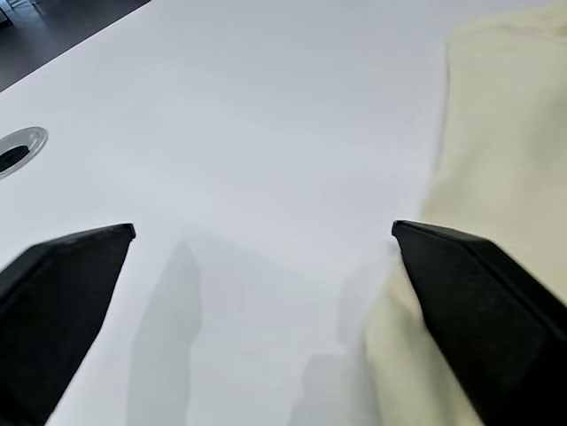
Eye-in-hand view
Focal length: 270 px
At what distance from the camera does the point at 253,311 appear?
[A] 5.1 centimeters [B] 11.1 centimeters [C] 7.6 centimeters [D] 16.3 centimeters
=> [B]
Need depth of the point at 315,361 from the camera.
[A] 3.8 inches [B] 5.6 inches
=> [A]
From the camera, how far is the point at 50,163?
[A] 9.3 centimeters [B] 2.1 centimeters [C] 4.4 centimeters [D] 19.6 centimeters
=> [D]
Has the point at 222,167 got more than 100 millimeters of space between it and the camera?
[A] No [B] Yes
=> [B]
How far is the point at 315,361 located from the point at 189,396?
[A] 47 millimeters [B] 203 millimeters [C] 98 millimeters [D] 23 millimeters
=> [A]
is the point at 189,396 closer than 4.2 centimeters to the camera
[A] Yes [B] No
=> [B]
